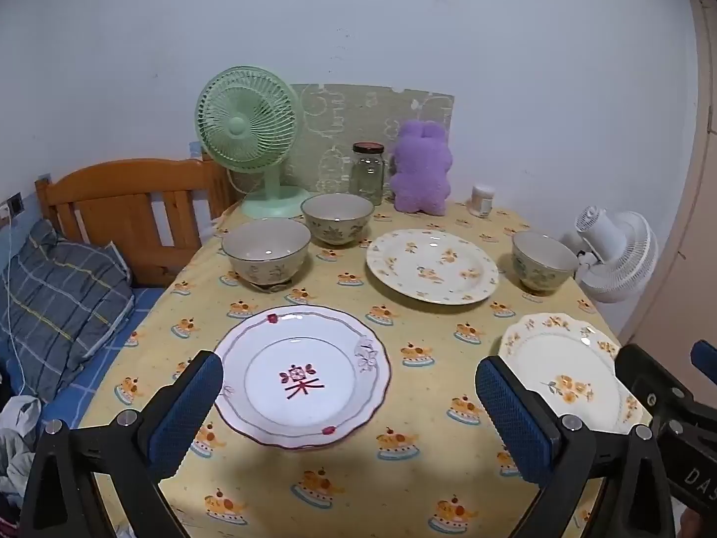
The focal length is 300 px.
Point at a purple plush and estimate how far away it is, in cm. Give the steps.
Position in the image: (423, 158)
Opposite edges: (394, 164), (448, 169)
Size in the image = √((448 - 394)² + (169 - 164)²) = 54 px
True size ≈ 12.1 cm
Distance from the camera = focal length × true size / size in the image = 300 × 12.1 / 54 = 67.2 cm
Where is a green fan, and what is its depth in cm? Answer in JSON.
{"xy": [246, 120], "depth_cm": 46.7}
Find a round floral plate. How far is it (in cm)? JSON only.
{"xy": [307, 375], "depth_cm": 29.8}
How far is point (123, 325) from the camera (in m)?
0.709
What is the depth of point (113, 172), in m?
0.708
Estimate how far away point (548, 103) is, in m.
0.588
